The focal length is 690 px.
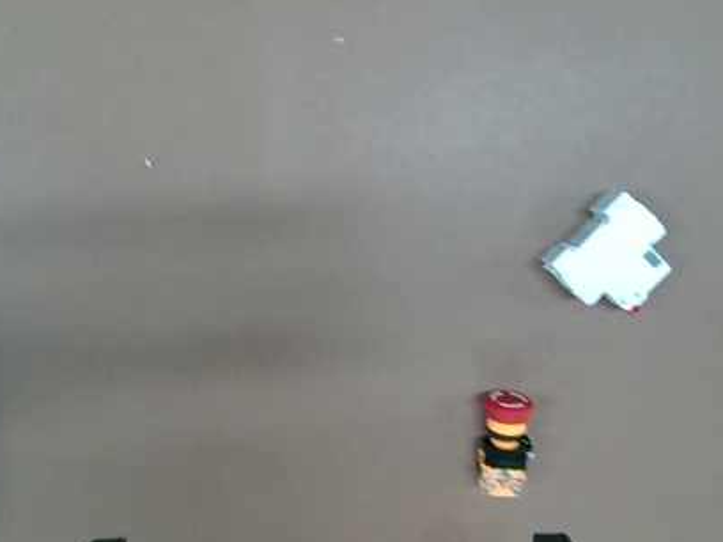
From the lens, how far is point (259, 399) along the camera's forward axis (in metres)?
0.542

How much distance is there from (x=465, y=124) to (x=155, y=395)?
0.319 m

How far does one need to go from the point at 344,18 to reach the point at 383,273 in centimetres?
18.8

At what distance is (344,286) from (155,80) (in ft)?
0.672

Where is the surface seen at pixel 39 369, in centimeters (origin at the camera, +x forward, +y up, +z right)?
(54.0, -7.8, -25.3)

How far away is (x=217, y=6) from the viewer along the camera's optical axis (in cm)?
49.9

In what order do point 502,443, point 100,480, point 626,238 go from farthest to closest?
point 100,480
point 502,443
point 626,238

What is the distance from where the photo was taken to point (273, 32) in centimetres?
50.1

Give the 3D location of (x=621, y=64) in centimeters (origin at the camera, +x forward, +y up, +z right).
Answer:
(50.1, 15.1, 19.0)

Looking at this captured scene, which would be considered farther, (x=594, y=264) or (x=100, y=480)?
(x=100, y=480)

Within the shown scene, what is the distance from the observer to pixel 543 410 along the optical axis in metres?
0.541

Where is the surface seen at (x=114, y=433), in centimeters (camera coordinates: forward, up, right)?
(54.8, -13.0, -19.8)

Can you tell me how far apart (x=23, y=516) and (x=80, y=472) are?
64 millimetres

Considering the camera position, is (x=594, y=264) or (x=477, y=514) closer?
(x=594, y=264)

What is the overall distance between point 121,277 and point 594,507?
422mm

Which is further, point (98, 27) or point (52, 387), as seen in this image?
point (52, 387)

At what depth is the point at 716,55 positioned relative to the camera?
19.65 inches

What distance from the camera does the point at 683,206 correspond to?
51.6cm

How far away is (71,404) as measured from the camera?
545 millimetres

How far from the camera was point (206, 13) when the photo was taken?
500 mm

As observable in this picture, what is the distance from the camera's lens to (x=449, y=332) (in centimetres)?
53.3

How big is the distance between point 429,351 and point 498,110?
18.9 centimetres

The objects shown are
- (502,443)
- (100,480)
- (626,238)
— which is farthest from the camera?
(100,480)
